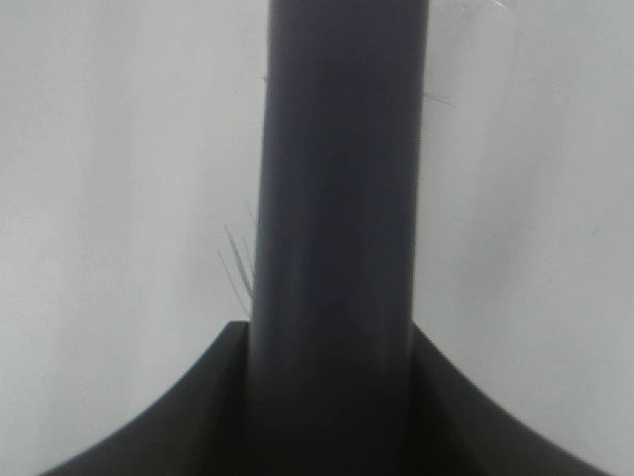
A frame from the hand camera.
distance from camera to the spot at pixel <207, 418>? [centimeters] 7.9 centimeters
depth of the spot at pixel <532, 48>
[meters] 0.282 meters
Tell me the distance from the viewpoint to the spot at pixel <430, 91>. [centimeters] 27.5 centimeters
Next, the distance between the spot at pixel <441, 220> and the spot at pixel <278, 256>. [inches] 8.2 inches
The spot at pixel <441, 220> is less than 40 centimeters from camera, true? yes
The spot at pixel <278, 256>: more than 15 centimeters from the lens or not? no
